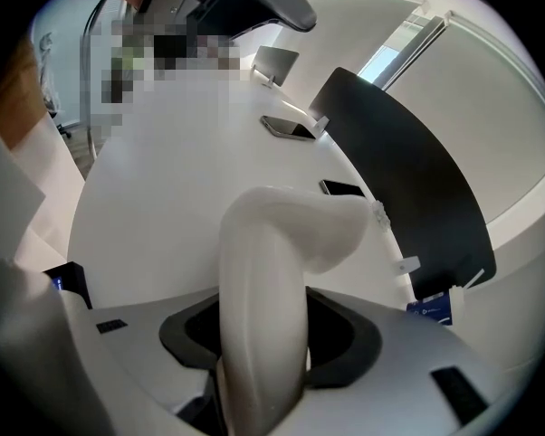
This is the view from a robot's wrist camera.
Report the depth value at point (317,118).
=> around 48.0 centimeters
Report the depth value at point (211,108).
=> around 23.3 centimeters
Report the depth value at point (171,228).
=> around 10.8 centimeters
